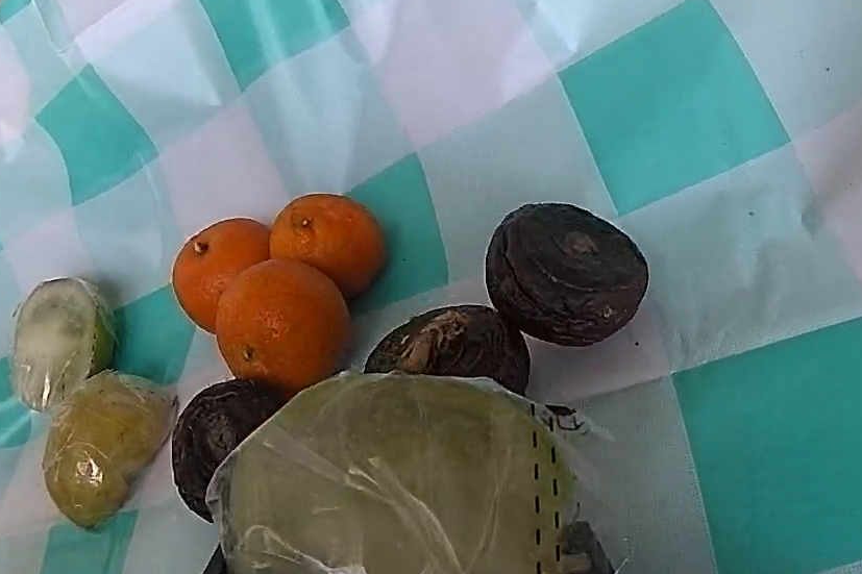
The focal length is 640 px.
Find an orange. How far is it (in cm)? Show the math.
Position in the image: (282, 319)
Endpoints: (266, 382), (301, 262)
Size in pixels = √((301 - 266)² + (382 - 262)²) = 125 px
Real size ≈ 3.6 cm
Distance = focal length × real size / size in pixels = 640 × 3.6 / 125 = 18.4 cm
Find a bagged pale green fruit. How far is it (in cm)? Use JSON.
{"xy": [392, 521], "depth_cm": 9.4}
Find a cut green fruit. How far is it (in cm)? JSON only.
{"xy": [63, 324], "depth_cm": 25.7}
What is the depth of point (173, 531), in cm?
19.0
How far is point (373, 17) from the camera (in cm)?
20.8
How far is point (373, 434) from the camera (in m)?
0.10
